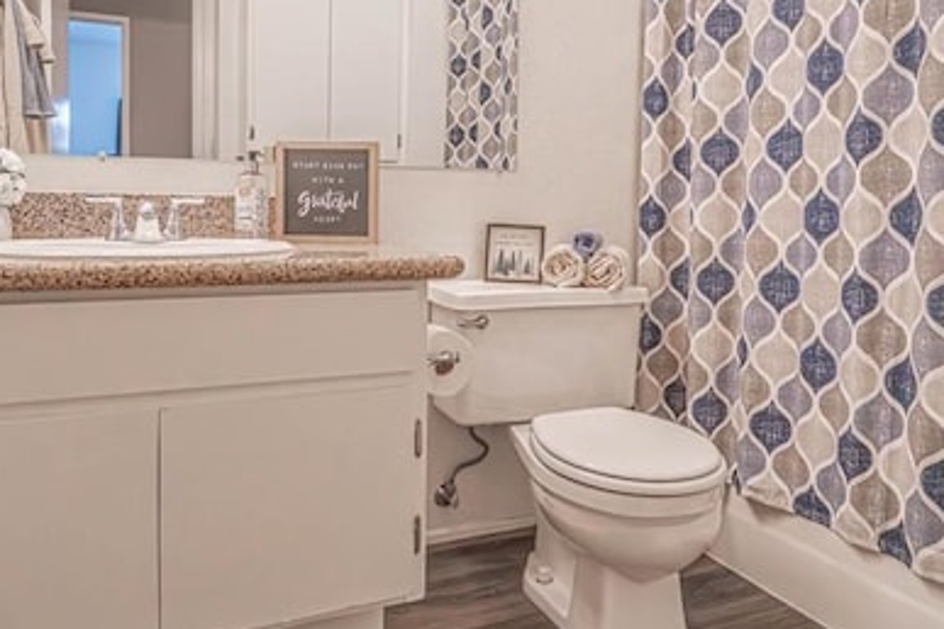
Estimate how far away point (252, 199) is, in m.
1.65
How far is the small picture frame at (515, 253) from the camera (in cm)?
196.7
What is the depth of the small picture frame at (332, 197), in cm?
169.5
